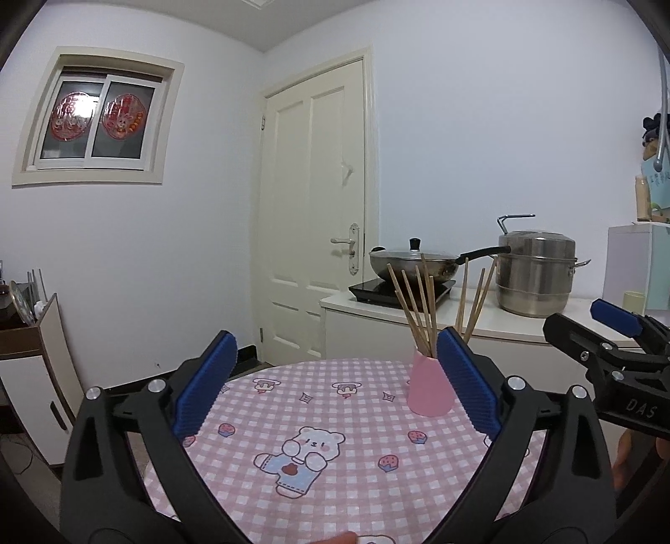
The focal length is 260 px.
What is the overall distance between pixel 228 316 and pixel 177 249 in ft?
1.939

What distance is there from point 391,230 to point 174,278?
4.129 feet

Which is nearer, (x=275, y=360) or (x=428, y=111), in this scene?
(x=428, y=111)

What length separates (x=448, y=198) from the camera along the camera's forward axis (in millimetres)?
1007

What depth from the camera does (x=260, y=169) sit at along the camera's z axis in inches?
66.02

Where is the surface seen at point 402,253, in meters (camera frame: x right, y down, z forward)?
(0.216, -0.016, 0.849)

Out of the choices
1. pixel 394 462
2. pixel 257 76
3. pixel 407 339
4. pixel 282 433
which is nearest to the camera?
pixel 394 462

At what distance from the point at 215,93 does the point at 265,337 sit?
1788 millimetres

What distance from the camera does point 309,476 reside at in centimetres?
22.5

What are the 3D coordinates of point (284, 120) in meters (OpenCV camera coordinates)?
(-0.349, -0.910, 1.522)

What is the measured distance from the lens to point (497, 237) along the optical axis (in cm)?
89.8

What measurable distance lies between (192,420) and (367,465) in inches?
11.12

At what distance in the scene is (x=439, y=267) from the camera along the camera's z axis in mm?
729

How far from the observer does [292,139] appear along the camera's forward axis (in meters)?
1.492

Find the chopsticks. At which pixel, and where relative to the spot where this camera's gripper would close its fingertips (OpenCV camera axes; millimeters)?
(423,345), offset (121, 89, 210)

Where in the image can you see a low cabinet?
(37, 368)

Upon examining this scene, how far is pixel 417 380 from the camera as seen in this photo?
35.0cm

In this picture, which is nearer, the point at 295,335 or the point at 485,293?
the point at 485,293

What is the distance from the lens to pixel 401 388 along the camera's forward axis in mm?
423
